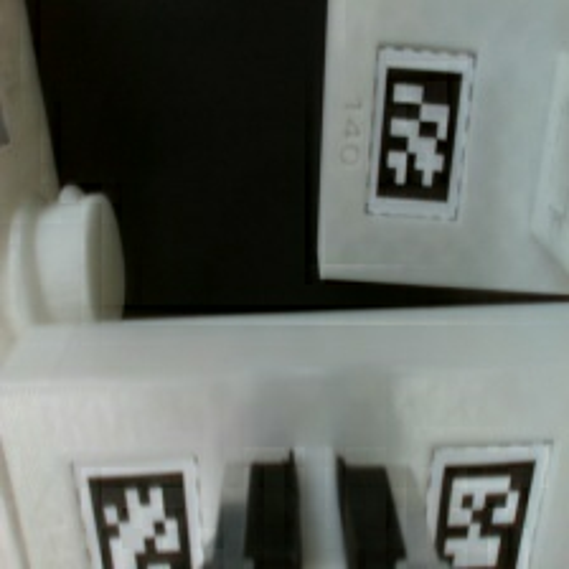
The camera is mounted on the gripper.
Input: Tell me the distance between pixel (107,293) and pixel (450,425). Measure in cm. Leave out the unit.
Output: 8.0
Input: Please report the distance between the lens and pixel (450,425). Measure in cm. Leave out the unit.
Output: 7.4
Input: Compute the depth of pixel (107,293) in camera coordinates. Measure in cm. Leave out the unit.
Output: 9.9
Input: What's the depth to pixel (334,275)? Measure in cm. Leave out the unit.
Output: 12.0
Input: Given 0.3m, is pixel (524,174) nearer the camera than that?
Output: Yes.
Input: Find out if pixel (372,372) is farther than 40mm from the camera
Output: Yes.
